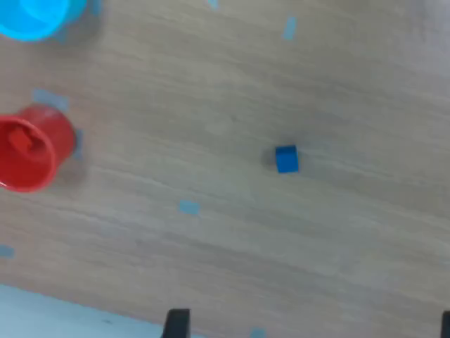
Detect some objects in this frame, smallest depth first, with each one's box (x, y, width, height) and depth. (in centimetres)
- light blue cup: [0, 0, 87, 42], 46.6 cm
- blue tape piece: [283, 17, 14, 23], 47.3 cm
- blue cube: [276, 145, 24, 28], 50.5 cm
- blue tape piece: [32, 89, 37, 23], 53.0 cm
- red cup: [0, 104, 76, 88], 54.8 cm
- blue tape piece: [72, 129, 12, 31], 55.7 cm
- blue tape piece: [179, 200, 21, 15], 57.4 cm

